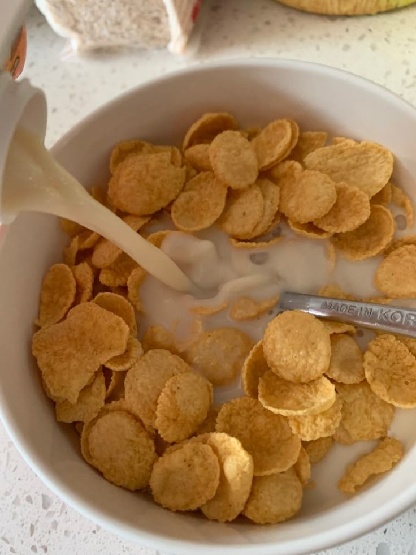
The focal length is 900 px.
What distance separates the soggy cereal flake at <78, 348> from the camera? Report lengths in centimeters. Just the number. 28.4
